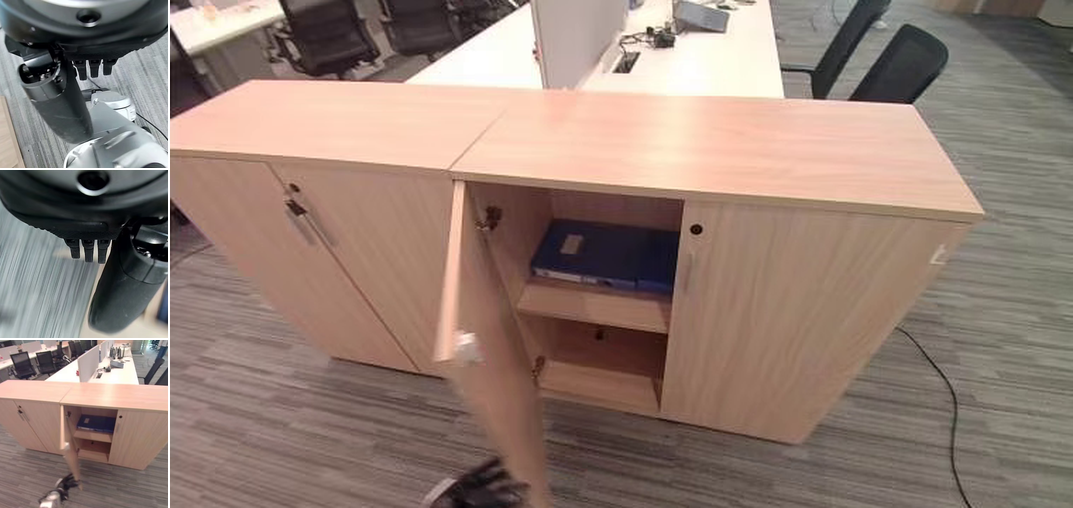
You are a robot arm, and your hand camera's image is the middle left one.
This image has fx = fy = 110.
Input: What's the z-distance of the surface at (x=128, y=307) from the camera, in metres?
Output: Roughly 0.066 metres from the viewpoint.
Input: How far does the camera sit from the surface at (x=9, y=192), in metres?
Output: Roughly 0.054 metres.
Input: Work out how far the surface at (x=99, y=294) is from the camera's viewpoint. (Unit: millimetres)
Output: Somewhere near 79 millimetres.
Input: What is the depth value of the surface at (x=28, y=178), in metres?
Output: It's about 0.048 metres away.
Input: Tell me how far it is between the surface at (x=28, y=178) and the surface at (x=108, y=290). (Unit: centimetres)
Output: The distance is about 7.0 centimetres.
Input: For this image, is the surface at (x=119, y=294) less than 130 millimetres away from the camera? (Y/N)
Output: Y
